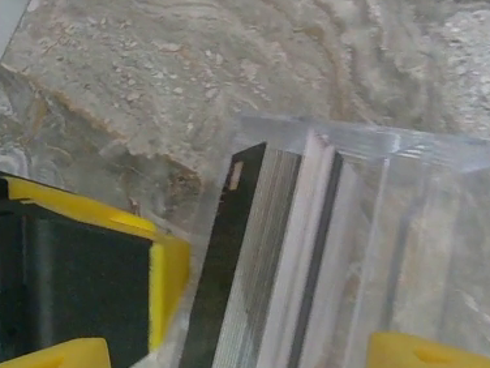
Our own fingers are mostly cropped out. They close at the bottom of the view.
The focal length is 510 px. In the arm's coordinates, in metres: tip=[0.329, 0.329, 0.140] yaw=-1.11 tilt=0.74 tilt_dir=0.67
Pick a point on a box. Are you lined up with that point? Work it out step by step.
Box: pixel (452, 245)
Going straight down, the gripper lands at: (276, 340)
Error right in the image ≈ 0.065 m
Error up in the image ≈ 0.032 m
Image right, in the arm's axes = (cos(yaw), sin(yaw)) = (cos(-1.11), sin(-1.11)) = (0.445, -0.896)
Image up, in the arm's axes = (-sin(yaw), cos(yaw)) = (0.896, 0.445)
Move = error right * image right + error up * image up = 0.065 * (0.445, -0.896) + 0.032 * (0.896, 0.445) = (0.058, -0.044) m
Target = tip + move = (0.329, 0.329) + (0.058, -0.044) = (0.387, 0.285) m
Length of the move = sqrt(0.058^2 + (-0.044)^2) = 0.073 m
Lined up (within 0.02 m)? 0.073 >= 0.02, so no
